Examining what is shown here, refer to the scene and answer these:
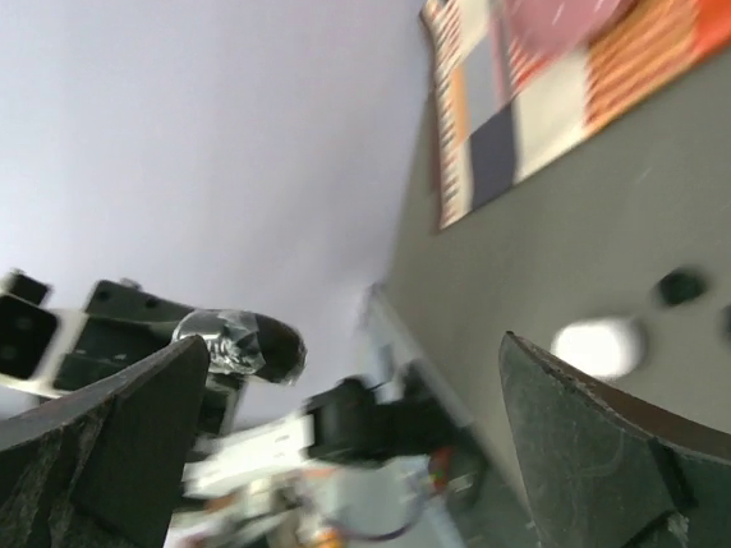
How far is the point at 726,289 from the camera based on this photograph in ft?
0.918

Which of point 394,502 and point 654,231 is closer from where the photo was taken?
point 654,231

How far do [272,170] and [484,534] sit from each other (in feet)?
1.747

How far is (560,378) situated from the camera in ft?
0.350

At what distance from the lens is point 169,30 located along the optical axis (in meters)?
0.622

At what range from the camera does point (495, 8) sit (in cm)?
52.9

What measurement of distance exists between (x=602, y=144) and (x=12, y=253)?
2.366 feet

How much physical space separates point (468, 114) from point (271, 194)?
1.024 ft

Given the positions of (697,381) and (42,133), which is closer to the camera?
(697,381)

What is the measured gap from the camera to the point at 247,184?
2.369ft

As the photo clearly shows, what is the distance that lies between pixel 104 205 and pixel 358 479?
58.1cm

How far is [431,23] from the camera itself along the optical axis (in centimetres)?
66.5

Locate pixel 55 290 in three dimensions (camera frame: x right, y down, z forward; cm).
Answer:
(-43.9, 2.4, 70.4)

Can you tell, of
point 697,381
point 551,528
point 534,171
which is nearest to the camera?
point 551,528

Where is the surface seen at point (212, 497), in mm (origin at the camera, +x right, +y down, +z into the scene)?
(-184, 269, 597)

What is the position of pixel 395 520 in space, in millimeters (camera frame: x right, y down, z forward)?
(41, 340, 684)

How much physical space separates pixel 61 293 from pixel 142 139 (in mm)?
251

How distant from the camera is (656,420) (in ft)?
0.280

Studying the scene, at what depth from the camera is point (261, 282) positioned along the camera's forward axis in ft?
2.588

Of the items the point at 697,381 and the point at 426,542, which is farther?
the point at 426,542

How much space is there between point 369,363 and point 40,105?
583 millimetres

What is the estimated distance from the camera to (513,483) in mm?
449

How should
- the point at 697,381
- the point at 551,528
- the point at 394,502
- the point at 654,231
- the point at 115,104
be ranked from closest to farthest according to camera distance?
the point at 551,528 → the point at 697,381 → the point at 654,231 → the point at 115,104 → the point at 394,502
